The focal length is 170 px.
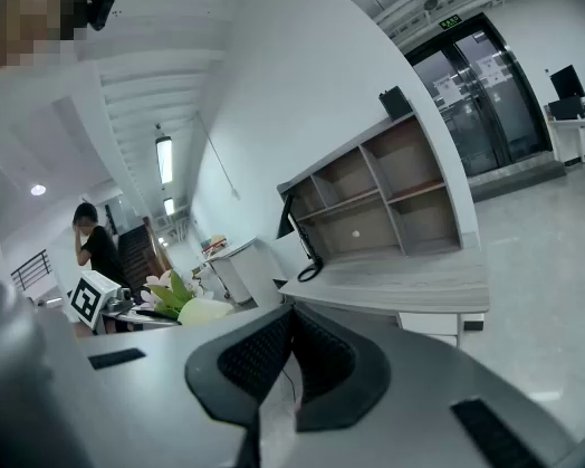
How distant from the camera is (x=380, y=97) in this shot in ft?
1.573

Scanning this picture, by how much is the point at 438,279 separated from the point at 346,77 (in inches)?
37.80

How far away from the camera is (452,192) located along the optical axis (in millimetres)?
527

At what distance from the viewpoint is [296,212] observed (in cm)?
114.6

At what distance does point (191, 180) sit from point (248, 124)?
274.0 cm

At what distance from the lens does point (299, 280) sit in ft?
3.407

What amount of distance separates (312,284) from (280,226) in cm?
37.8

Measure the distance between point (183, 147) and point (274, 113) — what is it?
232.7 centimetres

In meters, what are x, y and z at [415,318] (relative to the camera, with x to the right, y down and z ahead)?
(0.411, 0.293, 0.463)

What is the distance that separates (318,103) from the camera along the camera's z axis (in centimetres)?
77.1

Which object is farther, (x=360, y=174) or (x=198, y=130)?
(x=198, y=130)

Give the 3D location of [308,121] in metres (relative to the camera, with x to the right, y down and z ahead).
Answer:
(0.094, -0.667, 0.873)

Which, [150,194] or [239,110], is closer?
[239,110]

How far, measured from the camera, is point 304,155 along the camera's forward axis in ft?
3.342

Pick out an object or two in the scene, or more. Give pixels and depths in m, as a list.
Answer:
- flowers [168,289]: 0.274 m
- table [409,279]: 0.555 m

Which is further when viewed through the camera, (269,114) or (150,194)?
(150,194)

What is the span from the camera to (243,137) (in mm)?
1391

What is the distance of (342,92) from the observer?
0.657 metres
